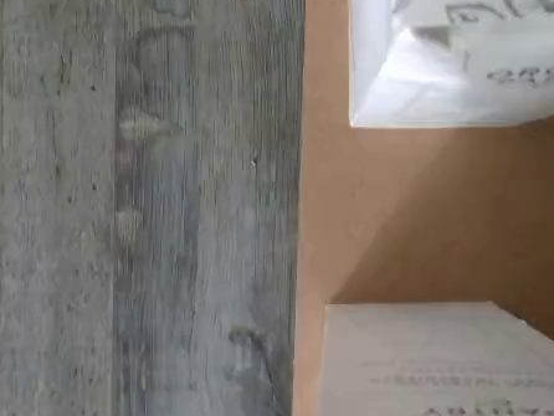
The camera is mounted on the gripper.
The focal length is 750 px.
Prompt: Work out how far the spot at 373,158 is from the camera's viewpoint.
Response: about 29.4 cm

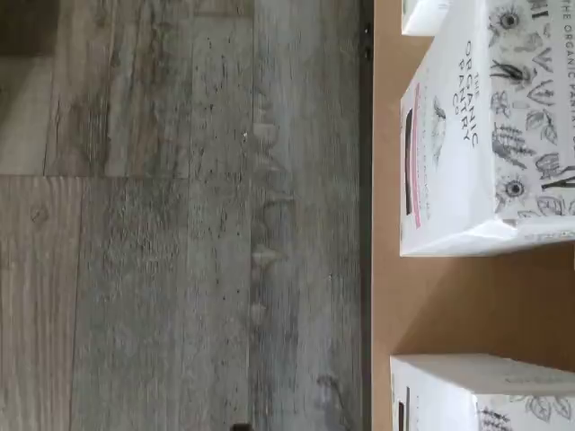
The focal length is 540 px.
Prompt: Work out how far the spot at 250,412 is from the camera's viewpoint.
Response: about 44.3 cm

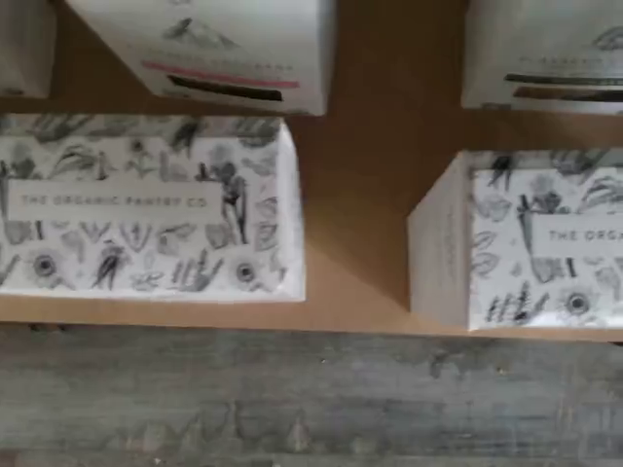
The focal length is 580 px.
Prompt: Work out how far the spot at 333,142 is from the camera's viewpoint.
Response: about 39.7 cm

